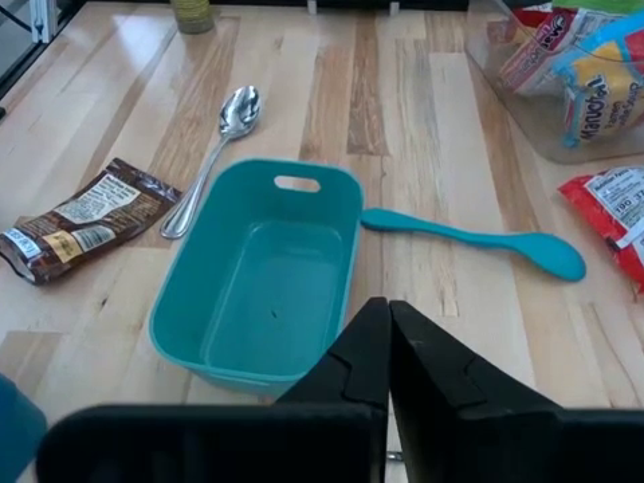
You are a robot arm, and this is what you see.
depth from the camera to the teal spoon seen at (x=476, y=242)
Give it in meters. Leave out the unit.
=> 0.330
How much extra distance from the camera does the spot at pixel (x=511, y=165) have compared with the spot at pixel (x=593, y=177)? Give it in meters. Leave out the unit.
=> 0.051
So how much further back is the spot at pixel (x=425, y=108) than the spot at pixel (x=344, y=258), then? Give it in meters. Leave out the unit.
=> 0.120
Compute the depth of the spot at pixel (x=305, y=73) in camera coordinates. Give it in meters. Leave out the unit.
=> 0.489
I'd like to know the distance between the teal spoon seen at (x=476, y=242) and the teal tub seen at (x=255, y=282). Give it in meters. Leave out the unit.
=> 0.170
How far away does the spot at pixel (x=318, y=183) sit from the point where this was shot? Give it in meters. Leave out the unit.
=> 0.324
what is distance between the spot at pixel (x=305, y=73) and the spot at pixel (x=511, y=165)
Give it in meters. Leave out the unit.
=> 0.247
